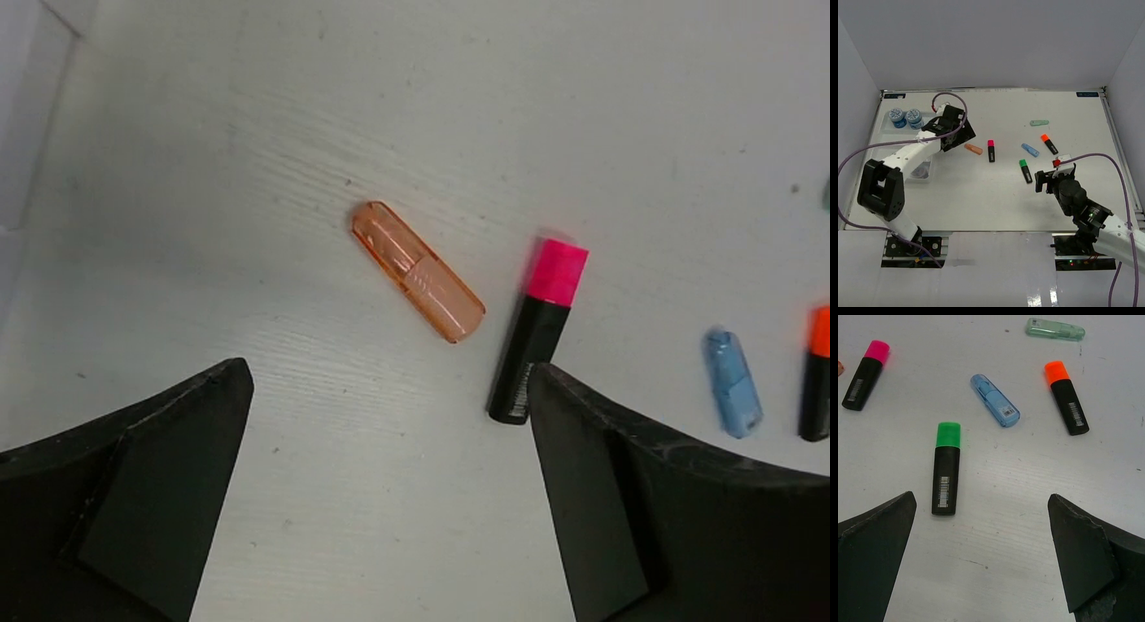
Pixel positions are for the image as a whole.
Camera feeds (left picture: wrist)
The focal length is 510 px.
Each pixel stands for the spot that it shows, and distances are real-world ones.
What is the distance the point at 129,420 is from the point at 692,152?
1.041 ft

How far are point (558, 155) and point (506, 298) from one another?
80 mm

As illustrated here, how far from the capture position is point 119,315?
220mm

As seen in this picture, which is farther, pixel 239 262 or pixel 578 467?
pixel 239 262

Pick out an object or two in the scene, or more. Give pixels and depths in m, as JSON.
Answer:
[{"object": "orange marker", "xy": [418, 271], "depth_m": 0.246}, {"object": "pink-capped highlighter", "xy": [537, 330], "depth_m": 0.273}]

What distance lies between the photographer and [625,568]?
0.08m

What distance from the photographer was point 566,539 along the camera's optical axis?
0.12 metres

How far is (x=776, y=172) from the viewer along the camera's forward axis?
31.8 cm

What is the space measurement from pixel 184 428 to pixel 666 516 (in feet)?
0.30

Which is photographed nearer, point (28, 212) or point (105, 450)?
point (105, 450)

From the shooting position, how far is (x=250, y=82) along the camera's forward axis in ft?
0.70

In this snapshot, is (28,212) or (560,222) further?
(560,222)

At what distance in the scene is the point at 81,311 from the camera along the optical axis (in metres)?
0.21

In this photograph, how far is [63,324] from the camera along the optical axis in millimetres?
214

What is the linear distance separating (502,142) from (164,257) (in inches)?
6.67

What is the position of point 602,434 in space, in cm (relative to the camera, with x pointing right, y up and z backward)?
(3.6, -2.2, -9.3)

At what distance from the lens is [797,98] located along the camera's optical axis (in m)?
0.31

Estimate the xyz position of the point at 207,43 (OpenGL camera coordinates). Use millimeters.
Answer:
(-81, 112, -206)
